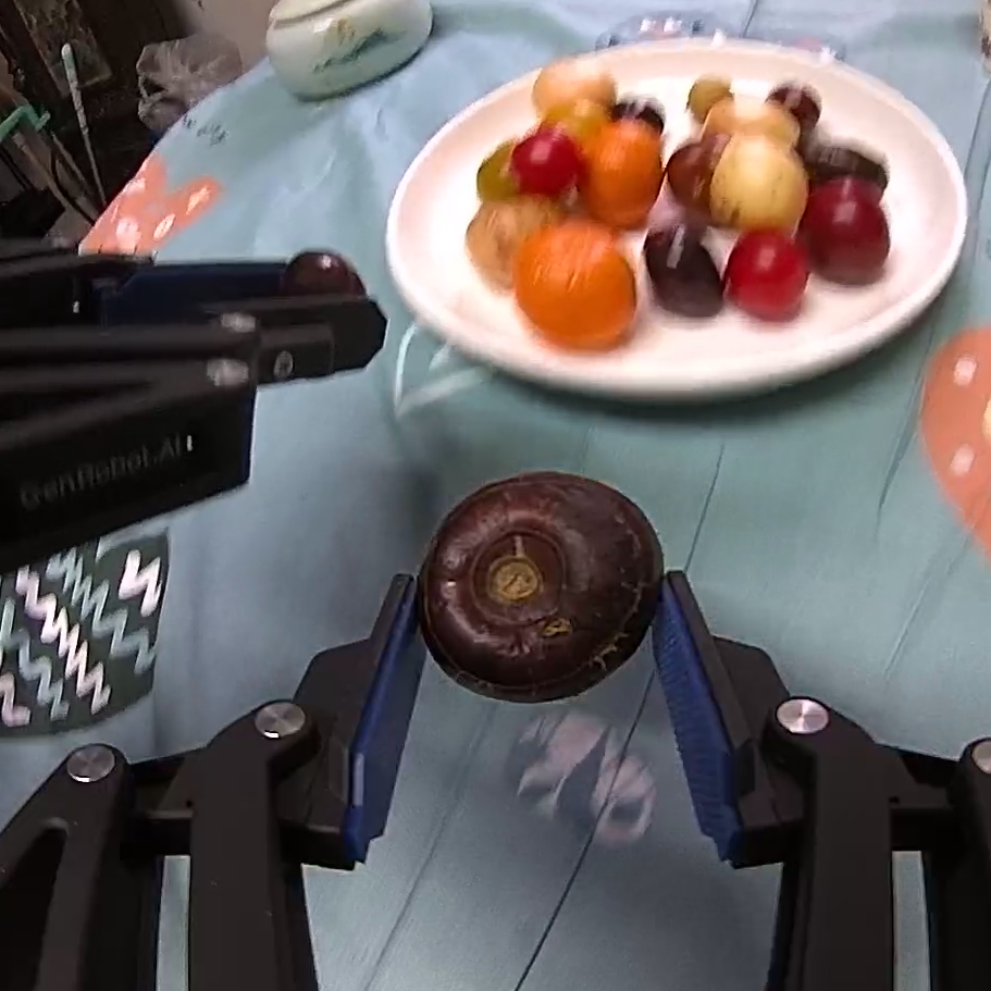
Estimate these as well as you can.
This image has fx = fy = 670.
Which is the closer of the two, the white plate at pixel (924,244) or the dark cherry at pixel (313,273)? dark cherry
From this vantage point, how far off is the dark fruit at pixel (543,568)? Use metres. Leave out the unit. 0.11
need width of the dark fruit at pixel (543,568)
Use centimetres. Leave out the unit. 4
